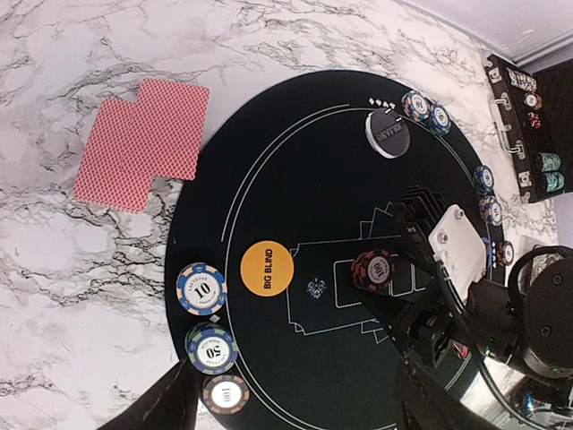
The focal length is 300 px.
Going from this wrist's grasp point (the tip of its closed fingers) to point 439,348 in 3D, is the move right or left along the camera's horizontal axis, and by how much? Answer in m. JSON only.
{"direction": "right", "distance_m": 0.115}

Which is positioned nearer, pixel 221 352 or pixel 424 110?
pixel 221 352

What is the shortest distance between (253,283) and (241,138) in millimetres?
131

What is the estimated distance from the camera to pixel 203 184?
252 mm

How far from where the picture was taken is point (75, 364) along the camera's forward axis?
0.640 feet

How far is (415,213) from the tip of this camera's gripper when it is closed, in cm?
12.7

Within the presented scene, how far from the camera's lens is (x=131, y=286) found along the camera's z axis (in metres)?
0.224

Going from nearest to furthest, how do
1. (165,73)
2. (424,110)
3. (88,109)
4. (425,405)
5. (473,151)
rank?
(425,405)
(88,109)
(165,73)
(424,110)
(473,151)

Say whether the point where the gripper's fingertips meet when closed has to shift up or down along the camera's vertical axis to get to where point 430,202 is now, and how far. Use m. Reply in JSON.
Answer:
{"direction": "up", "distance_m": 0.065}

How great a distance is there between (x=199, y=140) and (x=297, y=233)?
0.399ft

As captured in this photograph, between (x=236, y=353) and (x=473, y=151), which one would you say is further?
(x=473, y=151)

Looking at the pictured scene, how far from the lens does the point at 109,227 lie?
0.221 m

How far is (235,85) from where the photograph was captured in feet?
0.899

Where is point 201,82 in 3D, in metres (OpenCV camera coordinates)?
(-0.087, -0.133, 0.262)

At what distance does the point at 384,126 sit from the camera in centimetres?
32.4

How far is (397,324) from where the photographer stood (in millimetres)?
207

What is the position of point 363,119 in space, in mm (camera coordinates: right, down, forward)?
(81, -115, 324)

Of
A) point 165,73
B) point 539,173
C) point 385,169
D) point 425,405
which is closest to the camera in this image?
point 425,405

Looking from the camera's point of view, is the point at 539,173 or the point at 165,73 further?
the point at 539,173

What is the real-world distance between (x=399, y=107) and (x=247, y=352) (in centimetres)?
33.0

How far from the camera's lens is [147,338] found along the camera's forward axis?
0.223 m

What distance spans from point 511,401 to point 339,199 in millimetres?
551

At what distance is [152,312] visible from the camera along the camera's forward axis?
228 millimetres

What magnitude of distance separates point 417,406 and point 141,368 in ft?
0.764

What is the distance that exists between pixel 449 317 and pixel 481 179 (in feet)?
0.889

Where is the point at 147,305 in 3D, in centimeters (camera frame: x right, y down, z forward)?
(-12.1, 7.0, 22.7)

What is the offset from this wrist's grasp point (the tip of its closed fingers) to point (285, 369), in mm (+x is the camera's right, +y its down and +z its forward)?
(-8, 86, 168)
